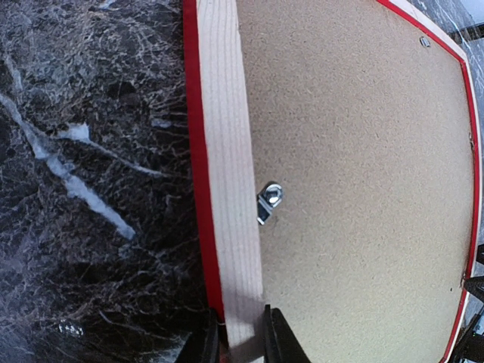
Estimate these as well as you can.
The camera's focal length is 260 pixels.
Question: Depth reading at the small metal clip at <271, 196>?
Answer: 101 mm

Question: Tell me how to nudge the arm so it's aiming right at the small metal clip at <271, 196>.
Answer: 11 mm right and 41 mm up

